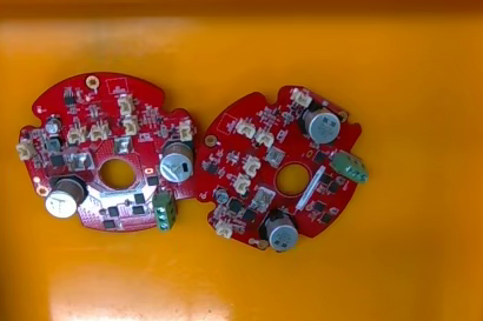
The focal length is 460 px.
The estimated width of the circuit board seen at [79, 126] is 8.8 centimetres.
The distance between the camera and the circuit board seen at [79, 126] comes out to 23.0 centimetres.
